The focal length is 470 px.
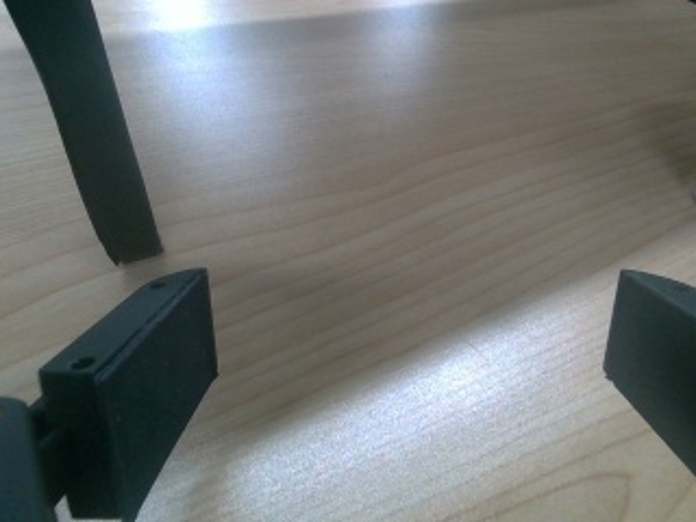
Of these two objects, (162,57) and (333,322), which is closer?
(333,322)

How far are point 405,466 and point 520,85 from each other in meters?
0.21

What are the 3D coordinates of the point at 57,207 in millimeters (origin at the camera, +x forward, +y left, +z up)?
(162, 97, 18)

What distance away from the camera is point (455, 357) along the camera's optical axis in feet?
0.44

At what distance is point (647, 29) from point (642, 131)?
150 mm

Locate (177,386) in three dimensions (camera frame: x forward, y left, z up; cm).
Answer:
(7.8, 2.8, -2.0)

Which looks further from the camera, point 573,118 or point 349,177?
point 573,118

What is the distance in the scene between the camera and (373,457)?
0.12 metres

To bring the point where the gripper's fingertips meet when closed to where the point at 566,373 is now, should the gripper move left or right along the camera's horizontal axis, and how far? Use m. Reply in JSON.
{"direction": "right", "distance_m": 0.049}

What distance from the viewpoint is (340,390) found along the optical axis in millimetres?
126

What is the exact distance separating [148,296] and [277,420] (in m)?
0.06

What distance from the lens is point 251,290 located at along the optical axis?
14.5 cm

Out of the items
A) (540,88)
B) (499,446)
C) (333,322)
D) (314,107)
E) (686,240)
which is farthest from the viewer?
(540,88)

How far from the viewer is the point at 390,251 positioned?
0.527 feet

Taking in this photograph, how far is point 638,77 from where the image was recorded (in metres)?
0.27

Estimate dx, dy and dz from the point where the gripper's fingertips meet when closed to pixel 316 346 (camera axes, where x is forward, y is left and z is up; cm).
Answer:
(2.1, 2.4, -1.7)

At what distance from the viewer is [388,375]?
0.426 feet

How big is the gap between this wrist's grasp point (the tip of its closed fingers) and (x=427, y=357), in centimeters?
3.0

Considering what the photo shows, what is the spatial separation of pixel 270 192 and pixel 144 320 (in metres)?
0.11

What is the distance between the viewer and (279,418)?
0.392ft

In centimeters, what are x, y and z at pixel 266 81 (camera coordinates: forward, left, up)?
(22.6, 3.8, 8.5)

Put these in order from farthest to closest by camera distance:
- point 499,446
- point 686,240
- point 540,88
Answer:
point 540,88 → point 686,240 → point 499,446

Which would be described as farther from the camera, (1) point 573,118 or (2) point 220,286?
(1) point 573,118

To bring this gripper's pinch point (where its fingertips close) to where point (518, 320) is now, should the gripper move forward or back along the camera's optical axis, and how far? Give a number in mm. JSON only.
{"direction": "forward", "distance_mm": 32}

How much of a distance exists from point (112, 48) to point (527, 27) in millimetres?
247

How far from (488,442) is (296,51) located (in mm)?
214

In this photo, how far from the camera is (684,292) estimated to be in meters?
0.07
